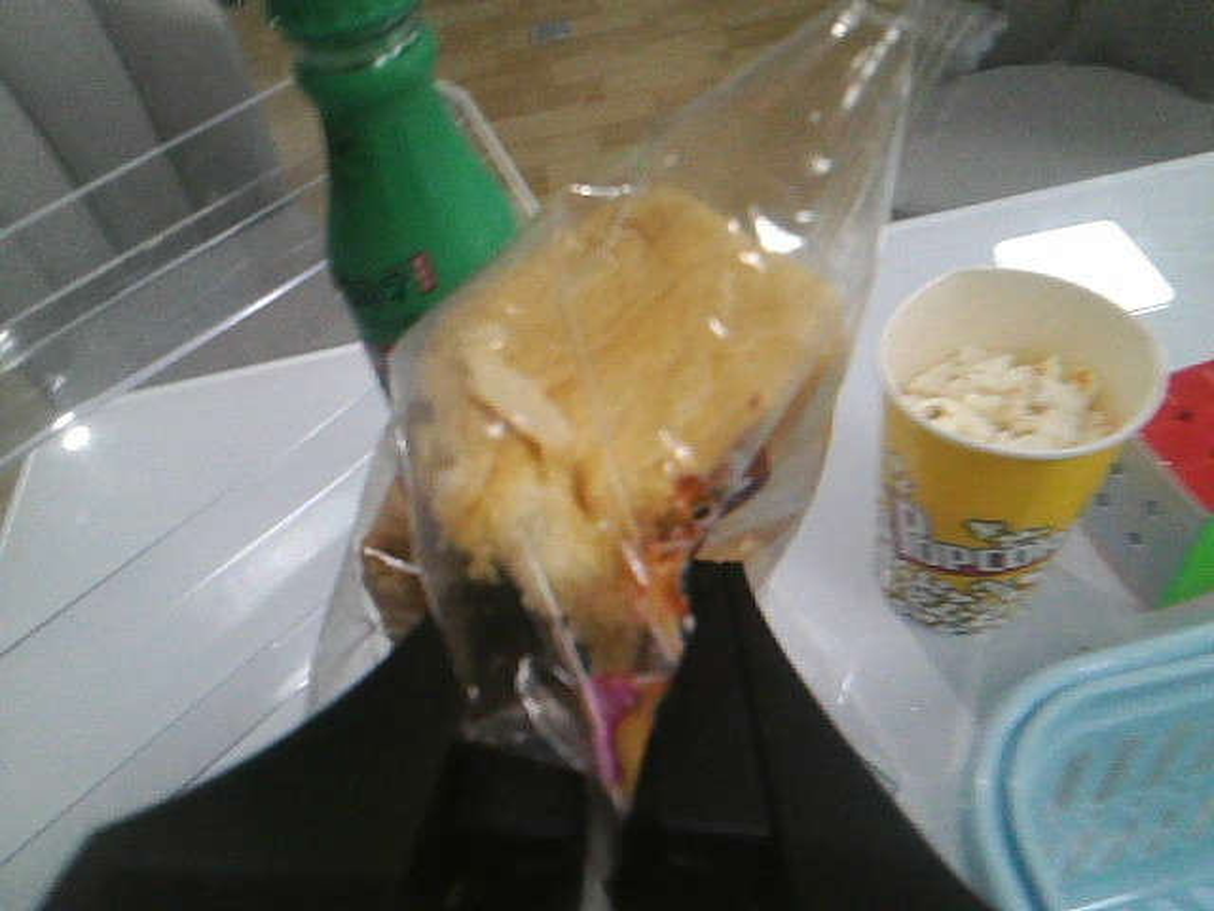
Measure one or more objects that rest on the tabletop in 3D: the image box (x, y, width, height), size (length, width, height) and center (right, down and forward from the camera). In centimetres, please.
- yellow popcorn cup: [878, 268, 289, 366], [11.2, 11.1, 17.6], [19.5, 1.3, 48.6] cm

